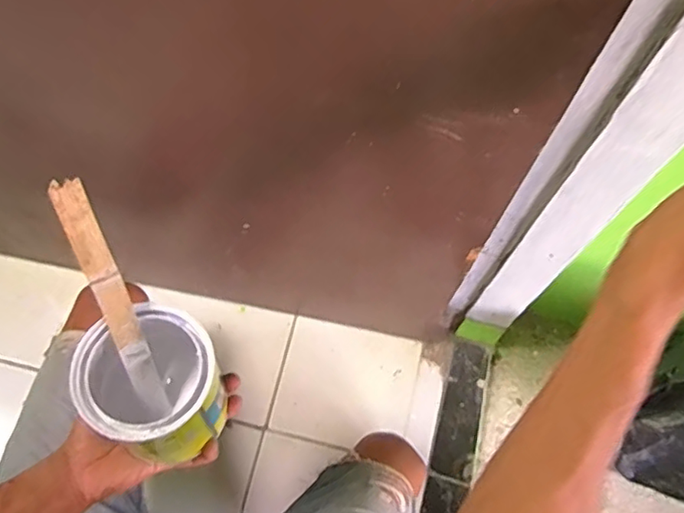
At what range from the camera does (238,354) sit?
37.04 inches

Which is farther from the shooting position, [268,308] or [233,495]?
[268,308]

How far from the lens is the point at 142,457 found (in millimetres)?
503

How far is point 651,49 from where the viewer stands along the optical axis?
0.409m

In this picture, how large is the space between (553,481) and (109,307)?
320mm

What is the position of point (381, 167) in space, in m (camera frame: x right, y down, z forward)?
(0.036, -0.083, 0.536)

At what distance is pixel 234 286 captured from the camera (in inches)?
35.97

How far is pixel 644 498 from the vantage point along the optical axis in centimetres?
89.0

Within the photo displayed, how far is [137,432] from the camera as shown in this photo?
0.407 meters

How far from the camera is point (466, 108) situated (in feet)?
1.465

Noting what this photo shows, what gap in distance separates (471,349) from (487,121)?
1.850 ft

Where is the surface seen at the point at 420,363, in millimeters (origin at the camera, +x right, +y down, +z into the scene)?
(125, 173, 939)

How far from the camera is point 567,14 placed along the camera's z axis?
36.3 cm

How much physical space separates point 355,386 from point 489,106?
1.940ft

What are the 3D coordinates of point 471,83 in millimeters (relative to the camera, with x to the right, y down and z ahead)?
(94, -126, 425)

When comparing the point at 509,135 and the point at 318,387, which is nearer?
the point at 509,135

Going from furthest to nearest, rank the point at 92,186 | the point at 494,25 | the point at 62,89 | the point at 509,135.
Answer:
1. the point at 92,186
2. the point at 62,89
3. the point at 509,135
4. the point at 494,25

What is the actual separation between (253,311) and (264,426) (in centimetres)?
19.1

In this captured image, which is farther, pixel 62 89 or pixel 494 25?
pixel 62 89

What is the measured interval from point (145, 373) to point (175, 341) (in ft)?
0.154

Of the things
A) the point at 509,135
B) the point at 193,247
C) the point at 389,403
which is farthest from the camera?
the point at 389,403

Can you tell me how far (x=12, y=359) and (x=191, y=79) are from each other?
611mm

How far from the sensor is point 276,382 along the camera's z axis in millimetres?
923
